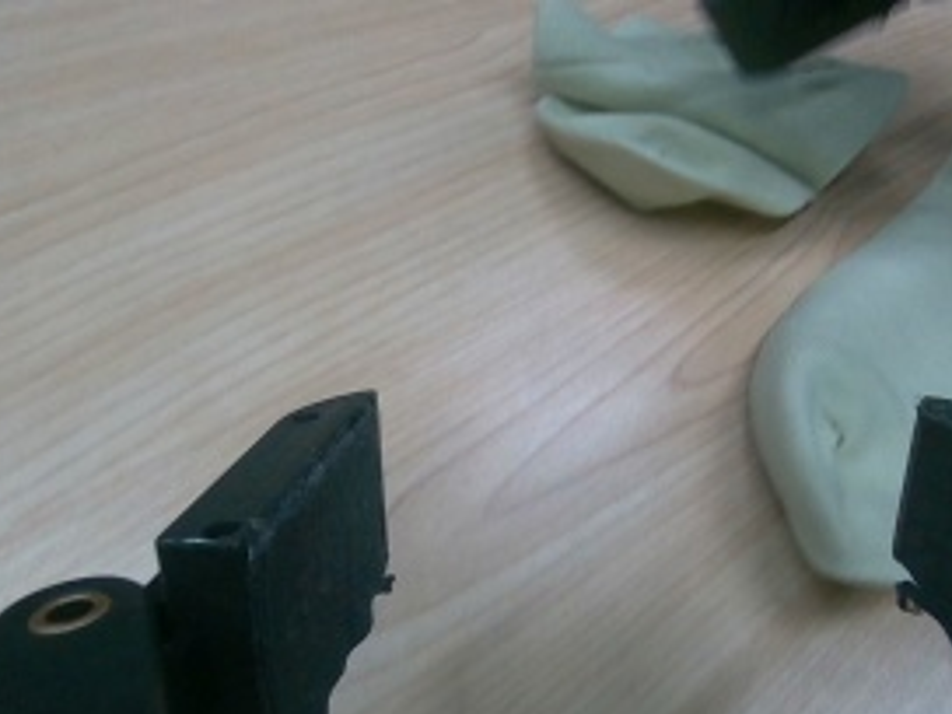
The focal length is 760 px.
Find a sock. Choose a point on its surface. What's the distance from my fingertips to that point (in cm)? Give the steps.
Where the fingertips would meet: at (643, 464), depth ≈ 11.2 cm
Sock: at (684, 131), depth ≈ 19.2 cm
Ahead = object depth - fingertip depth = 19.2 - 11.2 = 8.0 cm
Right of the fingertips ≈ 1.8 cm
Down from the fingertips ≈ -8.0 cm
Distance = √(ahead² + right² + down²) = √(8.0² + 1.8² + (-8.0)²) = 11.5 cm
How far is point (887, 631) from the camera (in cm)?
13.3
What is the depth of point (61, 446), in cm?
13.2
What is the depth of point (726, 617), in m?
0.131
